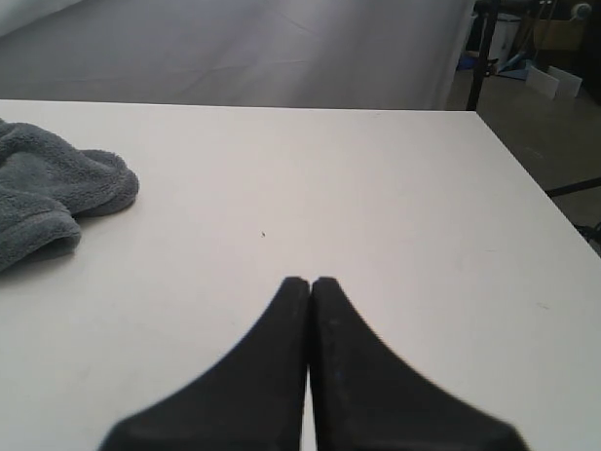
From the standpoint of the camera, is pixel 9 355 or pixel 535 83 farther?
pixel 535 83

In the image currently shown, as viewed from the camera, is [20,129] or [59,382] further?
[20,129]

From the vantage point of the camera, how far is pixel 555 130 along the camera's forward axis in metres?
2.399

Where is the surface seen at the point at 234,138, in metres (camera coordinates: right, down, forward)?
(-0.080, -0.105, 0.579)

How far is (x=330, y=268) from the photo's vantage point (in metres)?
0.393

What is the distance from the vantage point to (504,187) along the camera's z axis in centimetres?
51.2

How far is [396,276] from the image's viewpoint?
389 mm

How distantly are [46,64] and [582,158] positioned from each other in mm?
2148

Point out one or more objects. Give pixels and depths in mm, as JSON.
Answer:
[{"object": "towel", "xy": [42, 202], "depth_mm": 365}]

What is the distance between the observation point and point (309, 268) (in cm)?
39.1

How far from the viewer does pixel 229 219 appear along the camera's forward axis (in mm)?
441

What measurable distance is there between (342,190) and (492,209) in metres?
0.149

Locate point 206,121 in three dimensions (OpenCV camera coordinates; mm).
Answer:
(-121, -134, 613)

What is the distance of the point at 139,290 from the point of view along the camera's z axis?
0.361 metres

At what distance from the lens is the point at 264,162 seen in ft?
1.752

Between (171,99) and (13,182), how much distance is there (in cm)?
67.9

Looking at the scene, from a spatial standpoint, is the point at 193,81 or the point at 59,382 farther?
the point at 193,81

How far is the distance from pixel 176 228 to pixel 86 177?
0.290 ft
